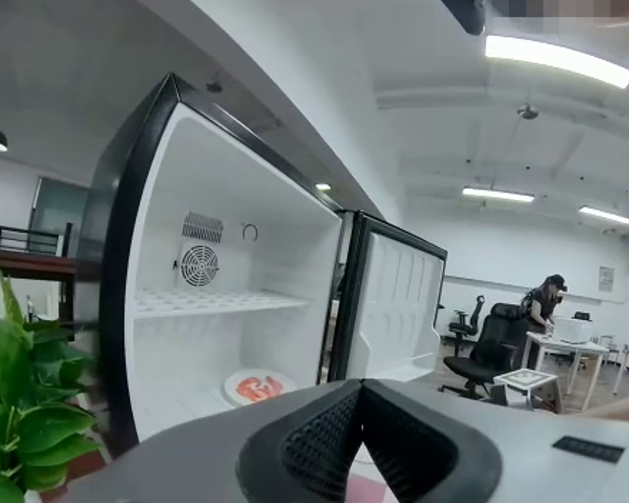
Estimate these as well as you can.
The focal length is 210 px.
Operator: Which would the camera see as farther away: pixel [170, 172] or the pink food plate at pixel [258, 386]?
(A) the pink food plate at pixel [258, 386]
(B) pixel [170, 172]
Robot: A
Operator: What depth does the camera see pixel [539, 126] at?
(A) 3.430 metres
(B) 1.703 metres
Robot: B
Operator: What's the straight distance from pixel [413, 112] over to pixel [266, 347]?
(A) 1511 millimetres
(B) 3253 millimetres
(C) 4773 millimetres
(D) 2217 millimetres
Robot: B
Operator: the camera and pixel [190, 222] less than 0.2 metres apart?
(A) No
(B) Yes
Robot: A
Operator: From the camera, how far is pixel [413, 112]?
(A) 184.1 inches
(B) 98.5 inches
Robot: B
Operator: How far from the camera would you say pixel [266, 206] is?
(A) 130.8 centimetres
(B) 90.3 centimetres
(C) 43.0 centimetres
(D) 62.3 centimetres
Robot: C
